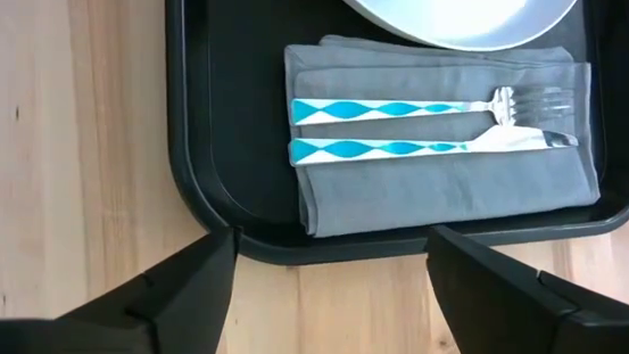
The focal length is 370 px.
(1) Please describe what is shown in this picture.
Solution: A black tray on a light wooden surface holds a fork and a knife resting on a grey cloth, with part of a white dish at the top and two black gripper fingers at the bottom.
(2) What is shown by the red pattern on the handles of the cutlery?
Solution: The pattern is blue, not red.
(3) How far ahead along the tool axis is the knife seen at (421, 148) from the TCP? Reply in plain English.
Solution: Approx. 5.0 inches.
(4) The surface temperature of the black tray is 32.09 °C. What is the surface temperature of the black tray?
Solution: 32.09 °C
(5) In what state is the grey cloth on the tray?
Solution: It is folded.
